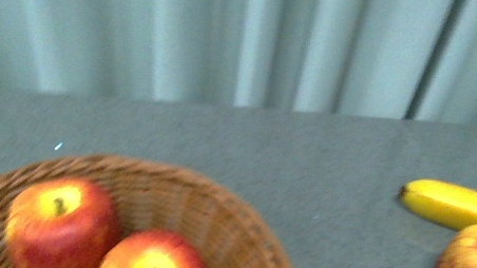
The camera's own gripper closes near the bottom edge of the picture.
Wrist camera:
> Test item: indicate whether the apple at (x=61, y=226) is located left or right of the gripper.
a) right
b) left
b
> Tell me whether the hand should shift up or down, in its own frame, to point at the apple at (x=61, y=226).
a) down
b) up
a
